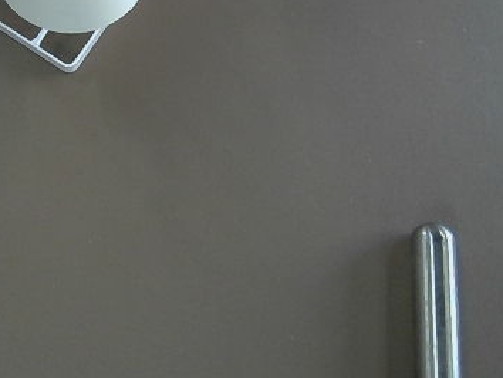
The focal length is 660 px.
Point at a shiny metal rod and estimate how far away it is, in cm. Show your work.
Location: (432, 240)
Edges: (417, 336), (460, 335)
Span in the image = sqrt((460 - 417)**2 + (336 - 335)**2) = 43 px
True span ~ 2.3 cm
Depth = focal length * true span / span in the image = 660 * 2.3 / 43 = 35.3 cm
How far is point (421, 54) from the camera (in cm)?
41.8
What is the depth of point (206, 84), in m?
0.40
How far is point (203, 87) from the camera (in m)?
0.40
